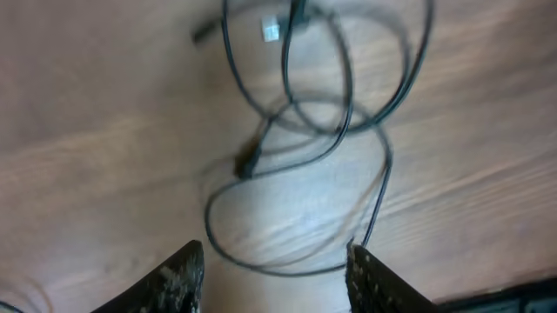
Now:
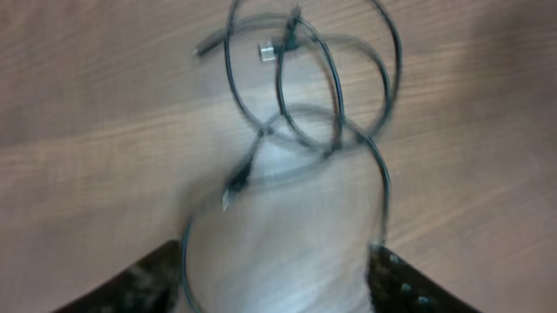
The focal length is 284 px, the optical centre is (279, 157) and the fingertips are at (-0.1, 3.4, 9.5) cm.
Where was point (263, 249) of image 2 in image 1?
[272, 214]
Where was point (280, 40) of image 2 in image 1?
[286, 17]
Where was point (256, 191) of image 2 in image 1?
[264, 170]
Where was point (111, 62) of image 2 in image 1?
[104, 52]
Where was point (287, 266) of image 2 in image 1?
[293, 226]
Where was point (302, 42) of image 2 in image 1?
[312, 18]
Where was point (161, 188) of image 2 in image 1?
[180, 170]
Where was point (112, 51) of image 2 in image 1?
[103, 40]
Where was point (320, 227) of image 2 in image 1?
[322, 197]
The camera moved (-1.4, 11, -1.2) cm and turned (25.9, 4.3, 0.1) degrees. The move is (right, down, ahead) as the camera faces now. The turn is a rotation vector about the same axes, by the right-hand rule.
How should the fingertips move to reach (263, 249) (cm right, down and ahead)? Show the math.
In image 1: (272, 214)
Lens distortion: small
Corrected for the turn = (272, 214) rotated by (-25.9, -4.3, -0.1) degrees = (246, 374)
Disparity in y = 374 - 249 = 125 px
Pixels from centre = 374 - 157 = 217 px
Depth = (focal length · move down - pixels from centre · move ahead) / disparity = (284 · 11 - 217 · (-1.2)) / 125 = (3124 - (-260.4)) / 125 = 3384.4 / 125 = 27.1 cm
Right of the camera = (x - centre x) · depth / focal length = (263 - 279) · 27.1 / 284 = -1.5 cm
Down from the camera = (y - centre y) · depth / focal length = (249 - 157) · 27.1 / 284 = 8.8 cm
Offset = (right, down, depth) - fingertips = (-1.5, 8.8, 27.1) - (-0.1, 3.4, 9.5) = (-1.4, 5.4, 17.6) cm
Would closing now pinch that exact spot? no
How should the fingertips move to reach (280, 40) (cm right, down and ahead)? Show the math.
In image 1: (286, 17)
Lens distortion: small
Corrected for the turn = (286, 17) rotated by (-25.9, -4.3, -0.1) degrees = (265, 155)
Disparity in y = 155 - 40 = 115 px
Pixels from centre = 155 - 157 = -2 px
Depth = (focal length · move down - pixels from centre · move ahead) / disparity = (284 · 11 - (-2) · (-1.2)) / 115 = (3124 - 2.4) / 115 = 3121.6 / 115 = 27.1 cm
Right of the camera = (x - centre x) · depth / focal length = (280 - 279) · 27.1 / 284 = 0.1 cm
Down from the camera = (y - centre y) · depth / focal length = (40 - 157) · 27.1 / 284 = -11.2 cm
Offset = (right, down, depth) - fingertips = (0.1, -11.2, 27.1) - (-0.1, 3.4, 9.5) = (0.2, -14.6, 17.6) cm
Would closing now pinch that exact spot? no
